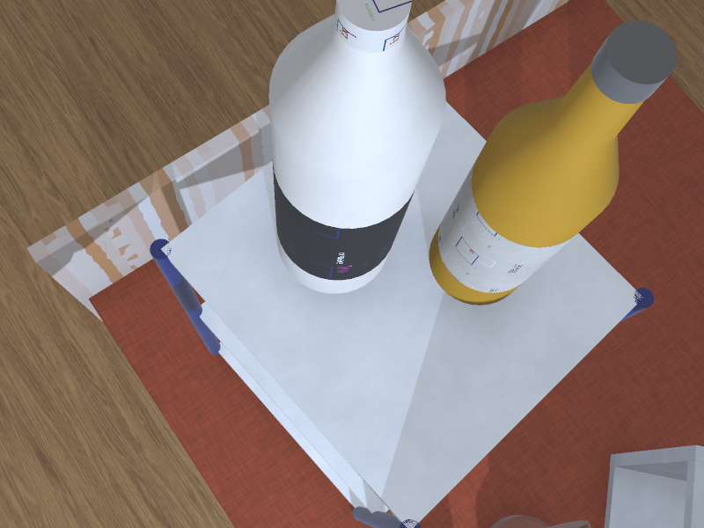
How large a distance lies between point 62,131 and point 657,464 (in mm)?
1489

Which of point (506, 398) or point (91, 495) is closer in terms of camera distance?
point (506, 398)

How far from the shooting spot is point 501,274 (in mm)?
515

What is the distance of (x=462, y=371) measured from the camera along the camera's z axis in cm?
58.6

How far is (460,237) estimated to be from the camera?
1.671ft

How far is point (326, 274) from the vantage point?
0.544m

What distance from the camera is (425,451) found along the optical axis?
567 millimetres

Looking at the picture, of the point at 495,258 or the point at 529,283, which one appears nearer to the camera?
the point at 495,258

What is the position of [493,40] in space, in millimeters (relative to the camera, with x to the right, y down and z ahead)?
(208, -329, 1145)

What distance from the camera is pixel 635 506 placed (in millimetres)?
984

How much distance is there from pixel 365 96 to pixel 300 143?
45 millimetres

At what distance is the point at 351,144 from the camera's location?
359 mm

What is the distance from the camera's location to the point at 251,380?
995 millimetres

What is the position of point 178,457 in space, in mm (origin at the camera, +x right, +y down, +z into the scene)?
(-366, 407, 1637)

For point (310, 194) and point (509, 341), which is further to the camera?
point (509, 341)

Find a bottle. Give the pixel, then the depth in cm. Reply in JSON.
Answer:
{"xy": [350, 140], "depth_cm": 35.7}

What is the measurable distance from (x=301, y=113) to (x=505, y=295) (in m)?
0.281

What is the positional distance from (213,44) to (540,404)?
128.8cm
